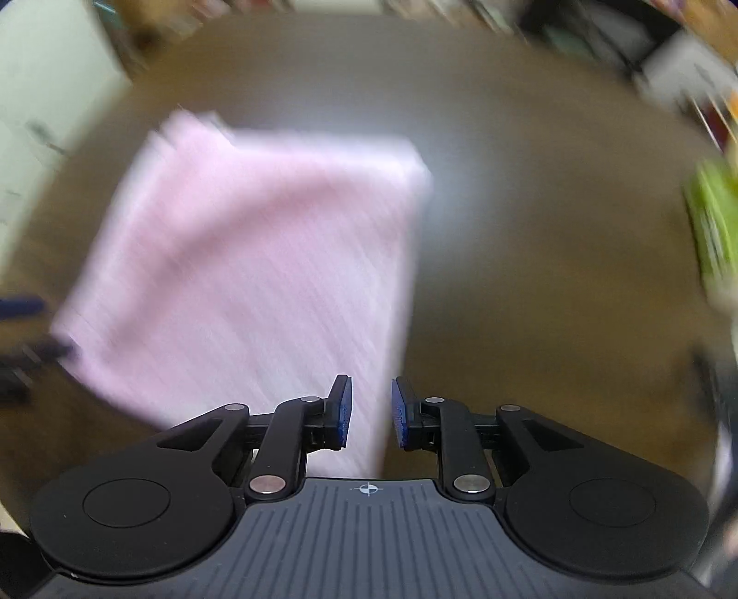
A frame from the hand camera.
[INFO] the spot at (302, 80)-the spot at (419, 161) closer to camera: the spot at (419, 161)
[INFO] farther from viewpoint the spot at (124, 101) vs the spot at (222, 458): the spot at (124, 101)
[INFO] camera depth of the spot at (339, 107): 29.8 centimeters
[INFO] point-to-point distance the spot at (307, 377)–the spot at (374, 311): 6.0 centimeters
[INFO] depth to the spot at (374, 311): 22.1 centimeters
